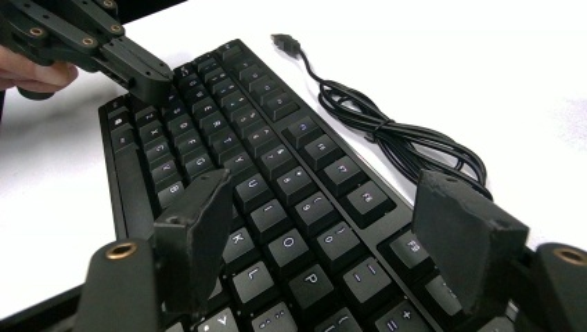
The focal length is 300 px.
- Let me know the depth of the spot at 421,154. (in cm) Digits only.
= 16.0
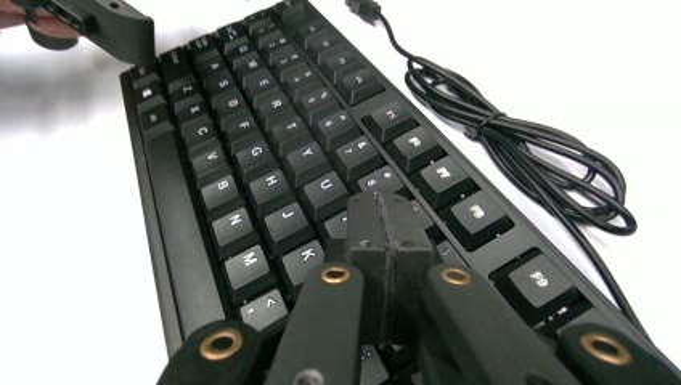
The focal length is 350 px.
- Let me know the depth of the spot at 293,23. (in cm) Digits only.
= 21.1
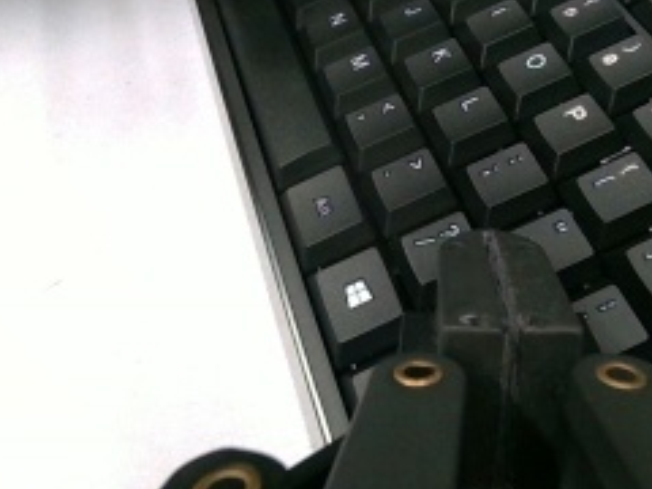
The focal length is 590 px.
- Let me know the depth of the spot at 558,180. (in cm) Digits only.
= 12.1
